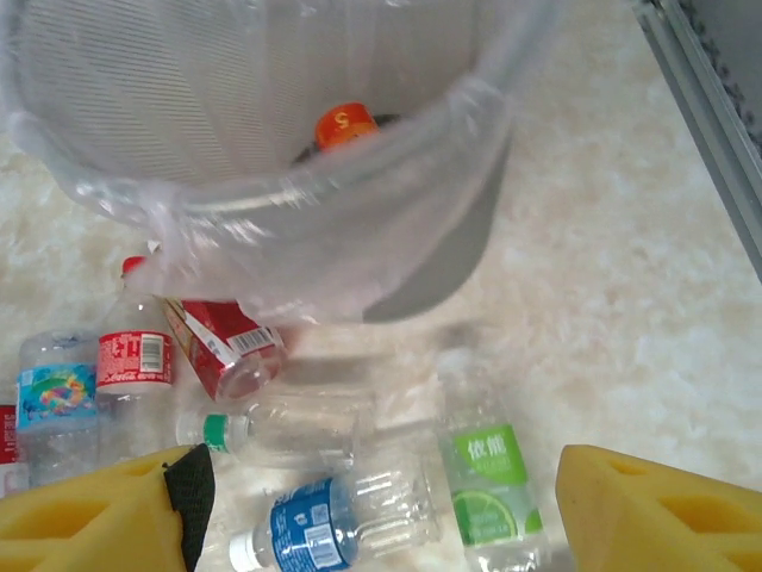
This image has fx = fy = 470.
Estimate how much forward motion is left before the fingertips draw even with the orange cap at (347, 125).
36.1 centimetres
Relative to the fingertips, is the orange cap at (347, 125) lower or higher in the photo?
higher
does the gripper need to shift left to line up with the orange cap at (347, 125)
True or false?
true
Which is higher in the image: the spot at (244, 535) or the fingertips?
the fingertips
